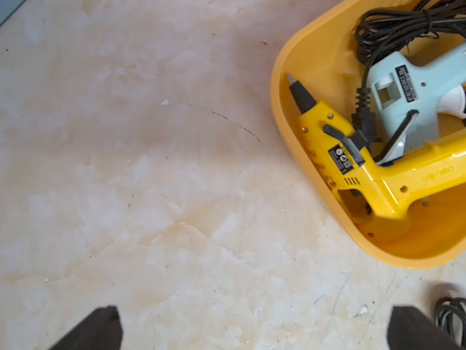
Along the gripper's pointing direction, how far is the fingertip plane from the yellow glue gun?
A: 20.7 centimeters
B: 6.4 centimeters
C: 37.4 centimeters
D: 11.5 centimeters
D
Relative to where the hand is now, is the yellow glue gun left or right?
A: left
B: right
B
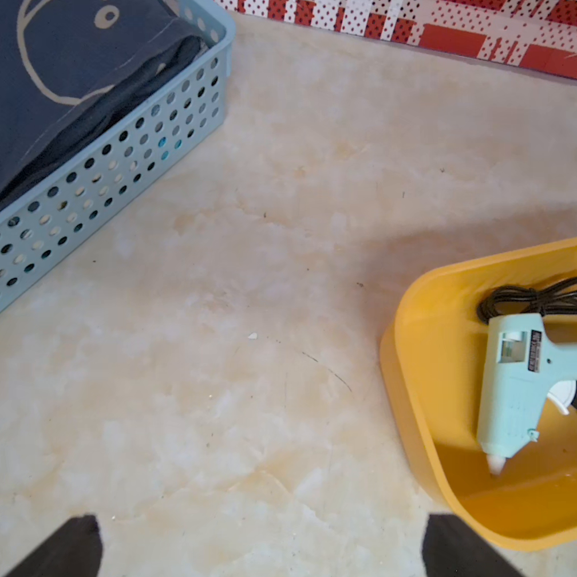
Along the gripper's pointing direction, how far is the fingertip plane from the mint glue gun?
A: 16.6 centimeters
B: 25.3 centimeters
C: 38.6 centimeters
A
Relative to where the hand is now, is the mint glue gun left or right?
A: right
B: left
A
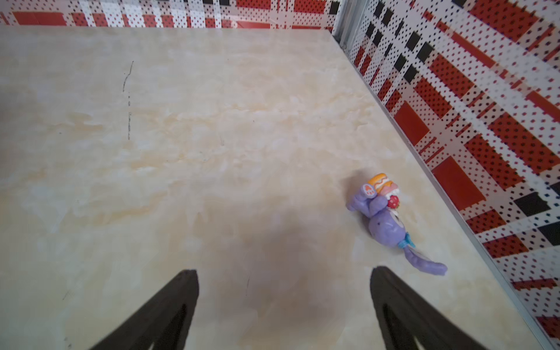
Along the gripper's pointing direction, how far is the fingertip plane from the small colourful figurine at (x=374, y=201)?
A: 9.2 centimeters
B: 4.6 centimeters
A
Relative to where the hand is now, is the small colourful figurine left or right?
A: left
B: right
B
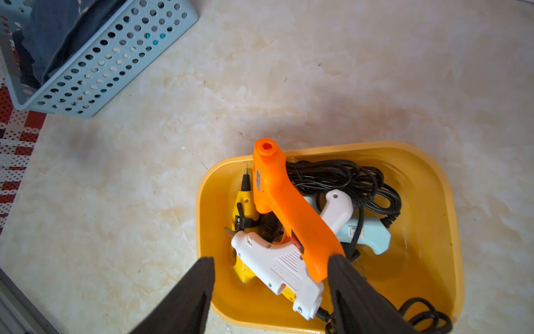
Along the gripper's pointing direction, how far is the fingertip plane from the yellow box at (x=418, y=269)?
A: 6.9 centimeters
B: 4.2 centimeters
A
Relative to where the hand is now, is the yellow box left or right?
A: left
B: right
B
